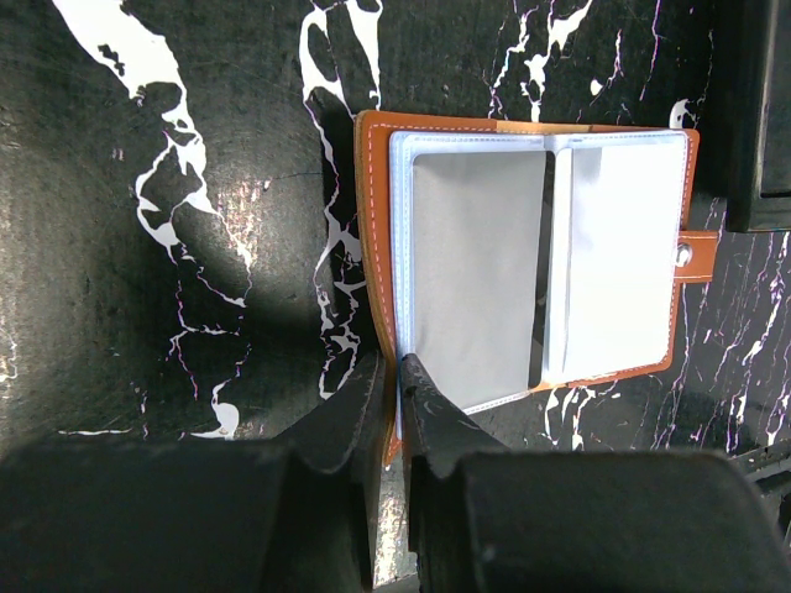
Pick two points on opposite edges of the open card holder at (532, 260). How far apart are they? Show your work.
True size ≈ 9.7 cm
Edge pixels: (524, 395), (540, 124)
Size in the image = sqrt((540 - 524)^2 + (395 - 124)^2) = 271 px
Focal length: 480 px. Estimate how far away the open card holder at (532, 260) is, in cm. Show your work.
Distance from the camera = focal length * true size / size in the image = 480 * 9.7 / 271 = 17.2 cm
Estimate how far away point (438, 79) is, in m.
0.15
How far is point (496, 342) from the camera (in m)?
0.17
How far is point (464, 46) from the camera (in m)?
0.15
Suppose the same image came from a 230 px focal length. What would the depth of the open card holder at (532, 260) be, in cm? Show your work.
Distance from the camera = focal length * true size / size in the image = 230 * 9.7 / 271 = 8.2 cm
